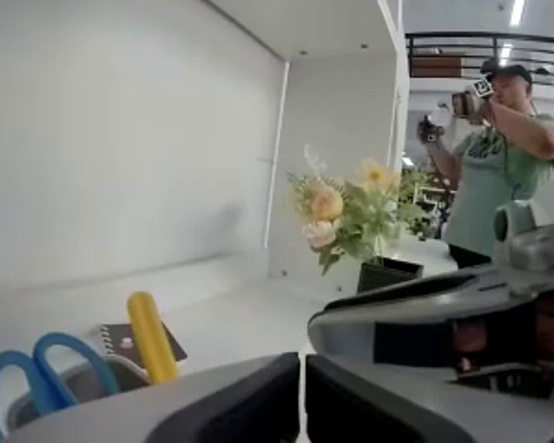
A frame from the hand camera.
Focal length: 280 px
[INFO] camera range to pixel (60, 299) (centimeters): 27.7
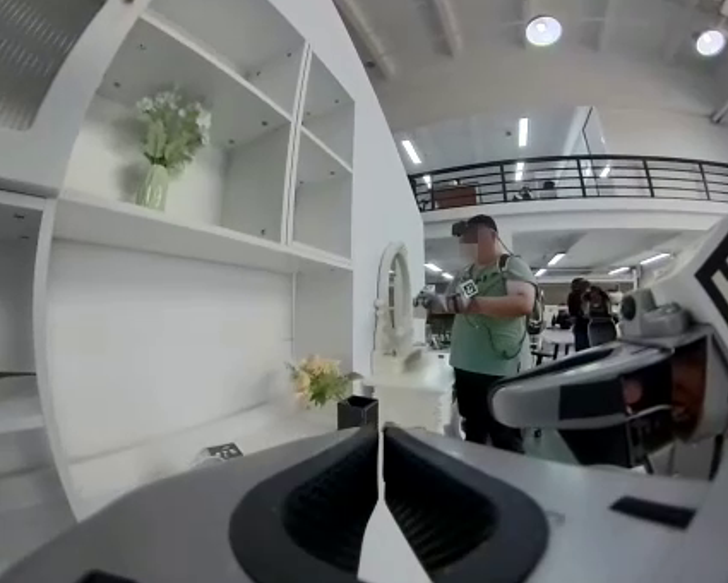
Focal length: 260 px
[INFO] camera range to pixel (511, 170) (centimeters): 395.2
